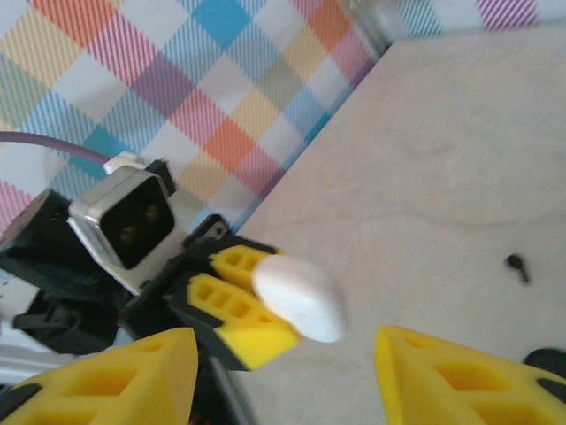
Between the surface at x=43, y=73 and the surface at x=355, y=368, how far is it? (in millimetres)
655 millimetres

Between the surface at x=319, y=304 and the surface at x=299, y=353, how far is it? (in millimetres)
369 millimetres

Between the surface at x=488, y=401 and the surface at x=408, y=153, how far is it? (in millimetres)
541 millimetres

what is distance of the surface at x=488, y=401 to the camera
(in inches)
2.2 inches

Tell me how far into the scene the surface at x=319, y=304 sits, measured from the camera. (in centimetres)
14.6 centimetres

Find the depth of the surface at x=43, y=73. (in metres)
0.569 metres

